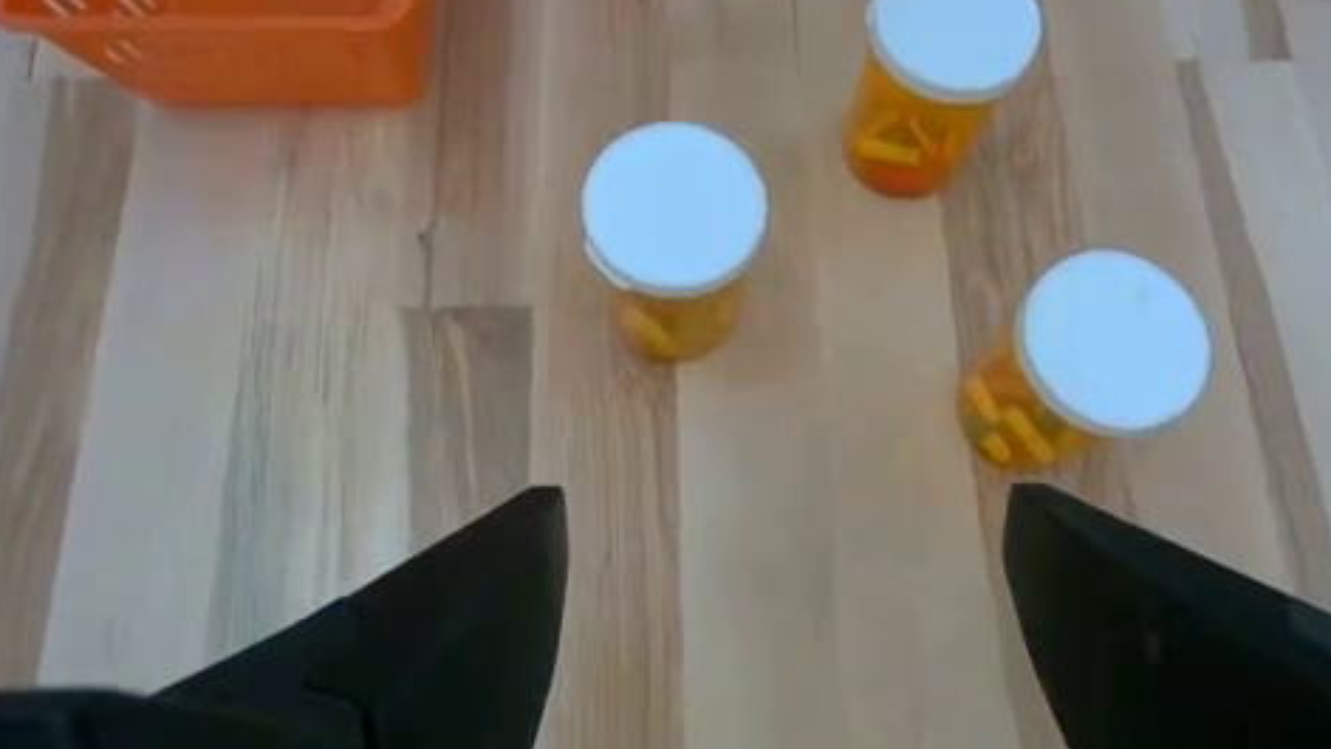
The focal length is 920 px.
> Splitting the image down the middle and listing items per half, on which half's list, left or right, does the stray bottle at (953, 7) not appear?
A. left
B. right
A.
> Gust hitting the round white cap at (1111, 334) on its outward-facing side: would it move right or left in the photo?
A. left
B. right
A.
